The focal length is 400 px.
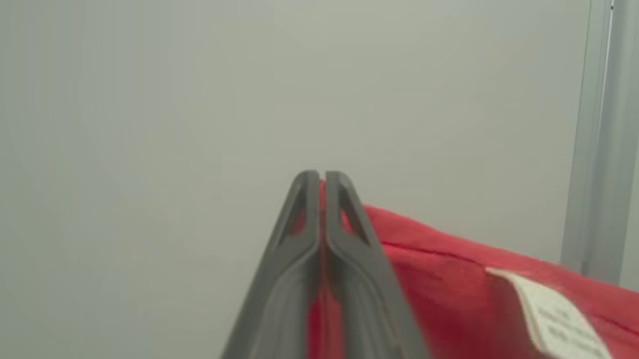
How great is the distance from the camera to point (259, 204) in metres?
0.397

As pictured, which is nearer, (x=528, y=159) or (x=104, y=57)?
(x=104, y=57)

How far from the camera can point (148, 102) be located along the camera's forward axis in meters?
0.385

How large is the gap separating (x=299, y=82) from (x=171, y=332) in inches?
10.58

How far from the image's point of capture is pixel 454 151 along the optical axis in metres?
0.411

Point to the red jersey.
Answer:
(484, 351)

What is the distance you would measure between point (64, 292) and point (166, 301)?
3.72 inches

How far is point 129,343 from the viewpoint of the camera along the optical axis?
0.390 metres

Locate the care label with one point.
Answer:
(564, 332)

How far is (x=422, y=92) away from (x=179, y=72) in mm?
240

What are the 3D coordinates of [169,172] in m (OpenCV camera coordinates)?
(-0.143, -0.006, 0.389)

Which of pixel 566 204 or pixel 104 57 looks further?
pixel 566 204

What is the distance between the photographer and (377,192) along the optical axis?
40.7cm

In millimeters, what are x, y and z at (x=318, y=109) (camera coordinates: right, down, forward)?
(-1, -69, 399)

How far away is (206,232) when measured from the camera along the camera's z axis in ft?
1.290

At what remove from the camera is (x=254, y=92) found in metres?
0.393

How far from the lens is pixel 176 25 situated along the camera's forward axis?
382 millimetres

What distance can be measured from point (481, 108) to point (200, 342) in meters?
0.361
